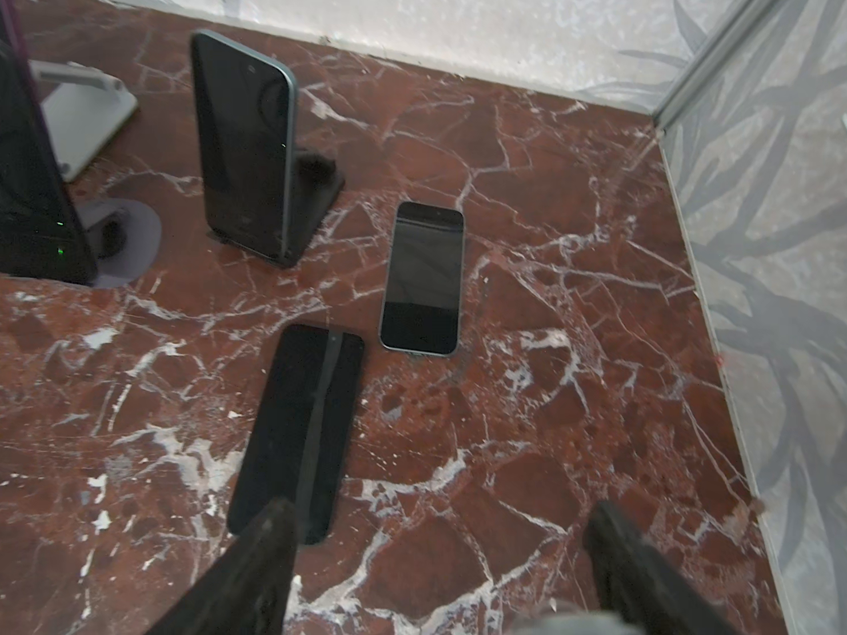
Which side of the teal-edged phone would you tap to send it toward the middle of the picture, left or right?
left
Would you be wrong to say the teal-edged phone is in neither the centre nor the left of the picture?
yes
